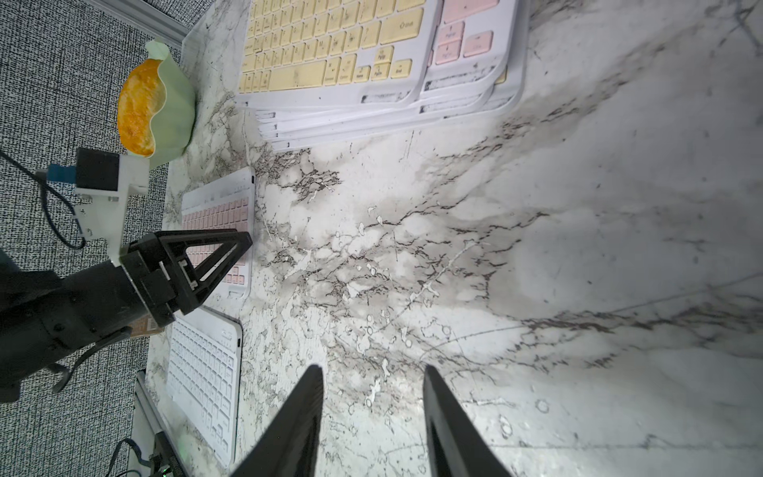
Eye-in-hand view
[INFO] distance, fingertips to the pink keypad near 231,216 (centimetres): 34
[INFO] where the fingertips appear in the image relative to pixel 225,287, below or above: below
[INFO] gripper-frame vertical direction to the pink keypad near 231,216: down
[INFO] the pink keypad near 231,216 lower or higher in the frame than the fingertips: higher
